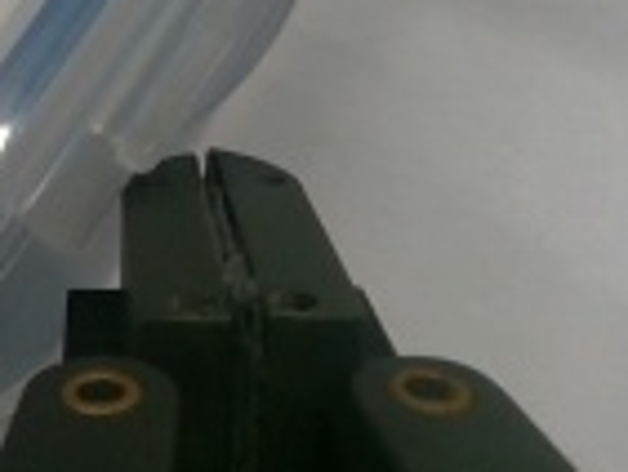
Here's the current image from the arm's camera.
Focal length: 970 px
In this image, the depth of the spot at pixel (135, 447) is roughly 6.5 centimeters.
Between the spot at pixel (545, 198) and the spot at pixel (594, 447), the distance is 3.7 centimeters.
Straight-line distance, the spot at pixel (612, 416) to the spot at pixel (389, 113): 5.4 centimeters.
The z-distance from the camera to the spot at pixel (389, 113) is 15.9 centimeters.
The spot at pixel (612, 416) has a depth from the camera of 14.5 centimeters.
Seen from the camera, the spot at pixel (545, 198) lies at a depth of 15.6 centimeters.
